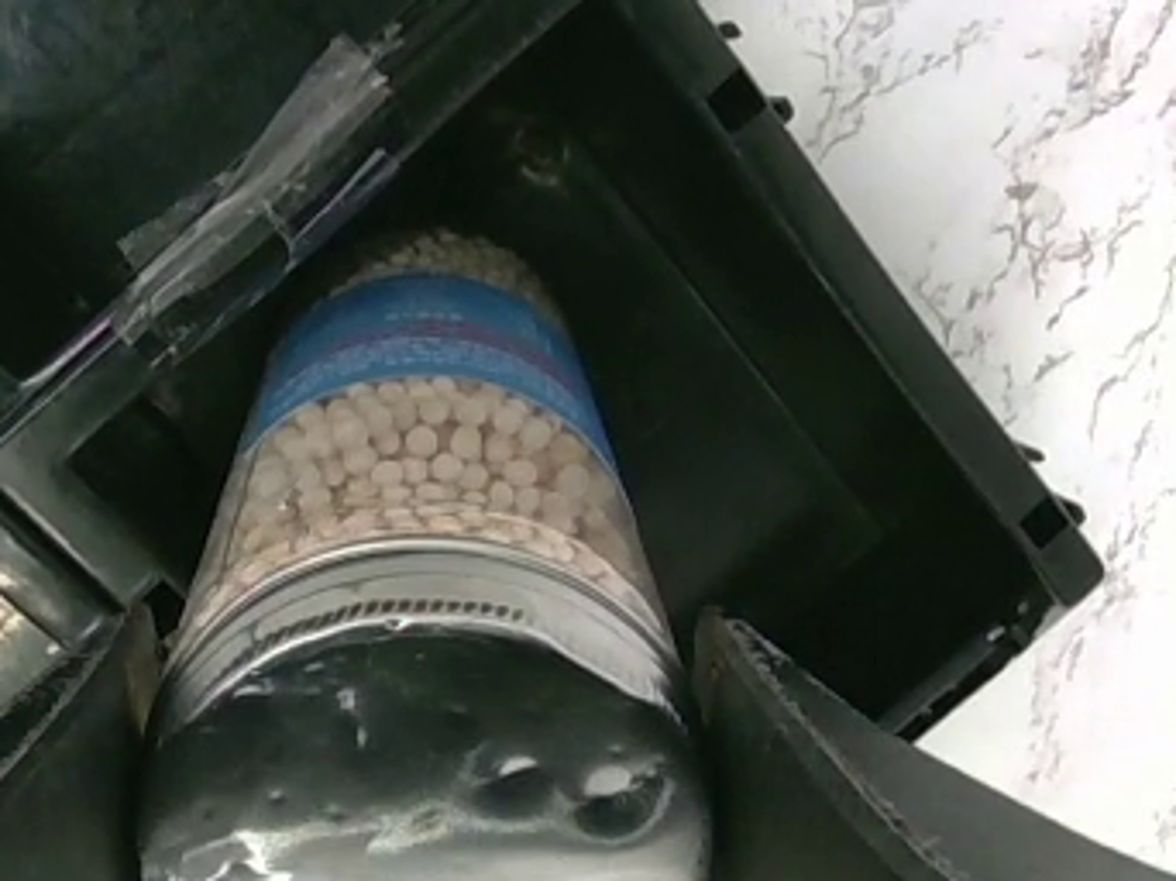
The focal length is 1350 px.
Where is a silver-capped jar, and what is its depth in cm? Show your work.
Location: (428, 837)
Edge pixels: (156, 716), (657, 612)
Apparent span = √((657 − 156)² + (716 − 612)²) = 512 px
Real span ≈ 5.1 cm
Distance = focal length × real span / apparent span = 1350 × 5.1 / 512 = 13.4 cm
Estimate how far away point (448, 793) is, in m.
0.125
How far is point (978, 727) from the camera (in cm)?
32.2
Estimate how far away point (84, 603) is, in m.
0.196
